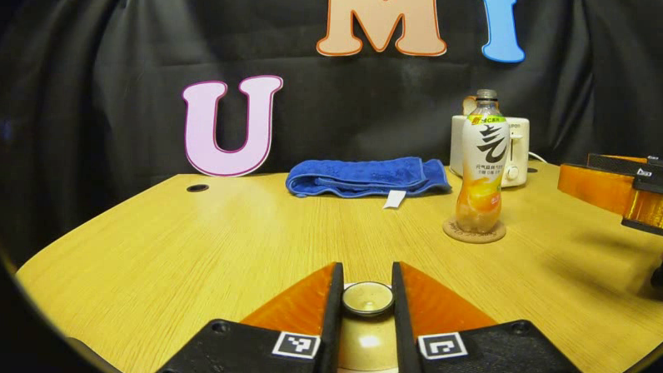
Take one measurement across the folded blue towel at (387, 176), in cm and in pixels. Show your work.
Actual span: about 36.1 cm
Endpoints: (285, 180), (444, 175)
Apparent span = sqrt((444 - 285)^2 + (180 - 175)^2) = 159 px
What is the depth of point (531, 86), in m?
0.738
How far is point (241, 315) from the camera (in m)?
0.166
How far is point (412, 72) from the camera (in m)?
0.694
